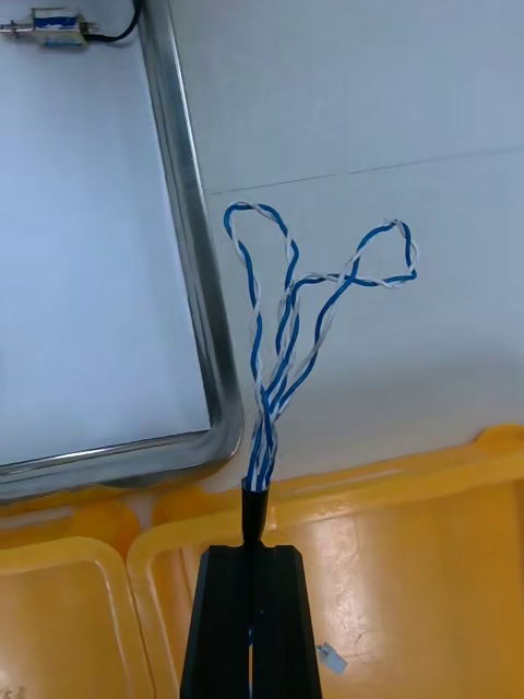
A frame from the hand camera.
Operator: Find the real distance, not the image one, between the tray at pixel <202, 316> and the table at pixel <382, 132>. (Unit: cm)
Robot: 17.9
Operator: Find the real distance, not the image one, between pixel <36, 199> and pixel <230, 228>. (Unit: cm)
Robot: 13.0
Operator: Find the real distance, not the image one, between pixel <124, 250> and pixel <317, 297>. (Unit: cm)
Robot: 13.7
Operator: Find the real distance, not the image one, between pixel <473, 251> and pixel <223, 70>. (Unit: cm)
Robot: 21.6
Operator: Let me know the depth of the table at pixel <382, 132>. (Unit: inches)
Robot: 11.7
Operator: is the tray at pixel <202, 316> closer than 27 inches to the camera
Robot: yes
